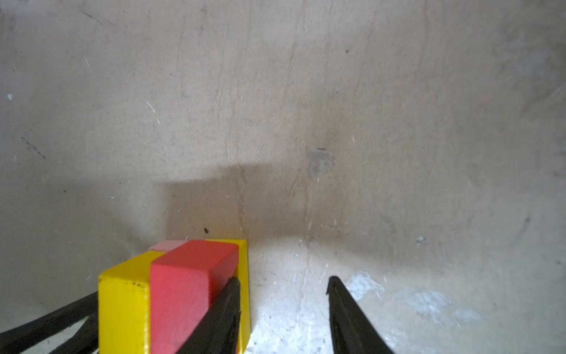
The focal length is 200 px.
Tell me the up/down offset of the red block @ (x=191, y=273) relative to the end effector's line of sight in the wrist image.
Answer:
0.6 inches up
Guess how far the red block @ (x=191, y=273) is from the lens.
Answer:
~3.3 inches
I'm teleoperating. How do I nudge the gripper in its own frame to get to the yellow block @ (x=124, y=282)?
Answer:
2.8 inches left, 0.3 inches up, 0.0 inches back
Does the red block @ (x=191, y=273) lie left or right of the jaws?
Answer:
left
